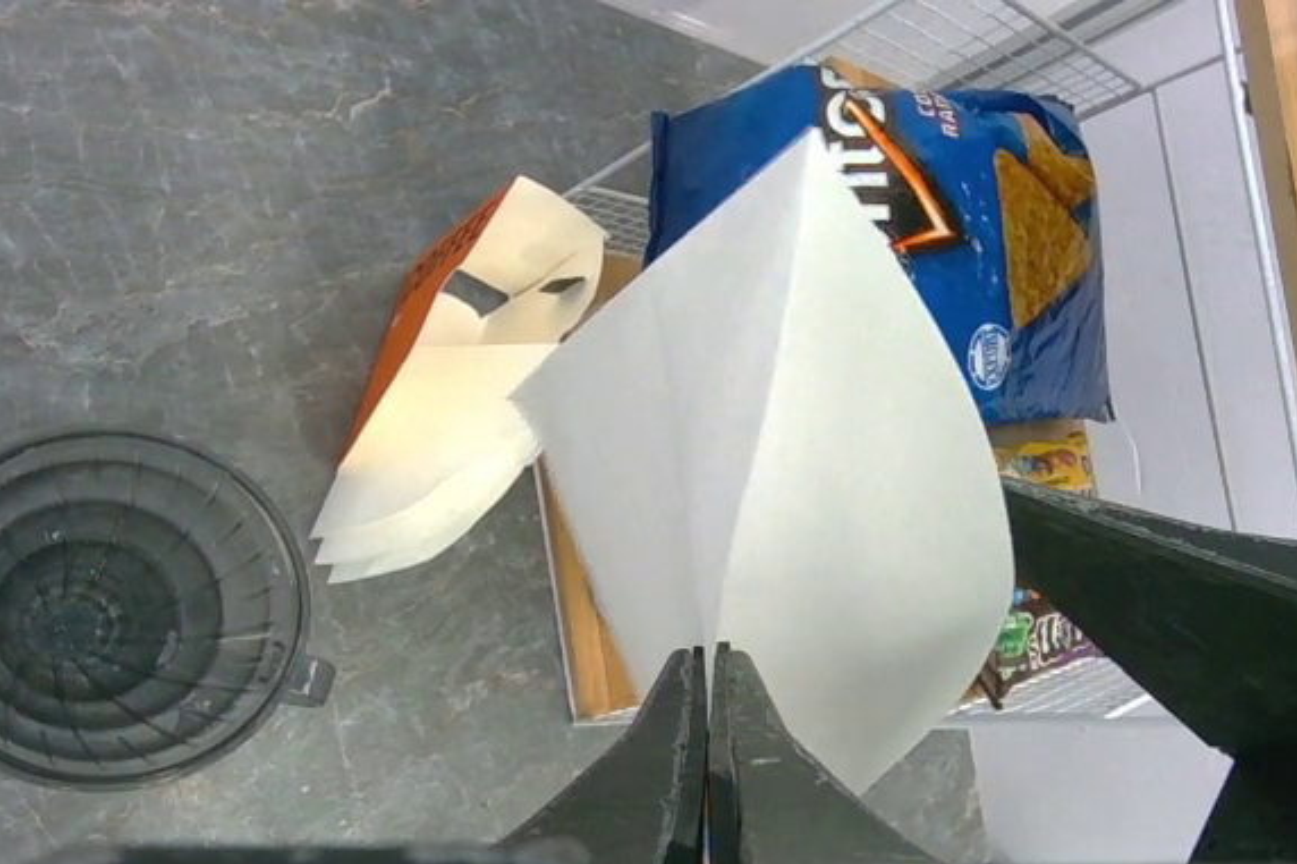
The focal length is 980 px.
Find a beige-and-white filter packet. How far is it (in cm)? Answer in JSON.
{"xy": [447, 411], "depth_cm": 47.5}
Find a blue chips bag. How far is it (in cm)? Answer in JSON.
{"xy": [946, 205], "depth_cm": 41.8}
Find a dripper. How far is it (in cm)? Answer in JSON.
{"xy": [96, 606], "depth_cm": 33.8}
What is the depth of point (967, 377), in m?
0.43
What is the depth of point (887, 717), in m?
0.16
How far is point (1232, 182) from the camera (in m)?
0.49
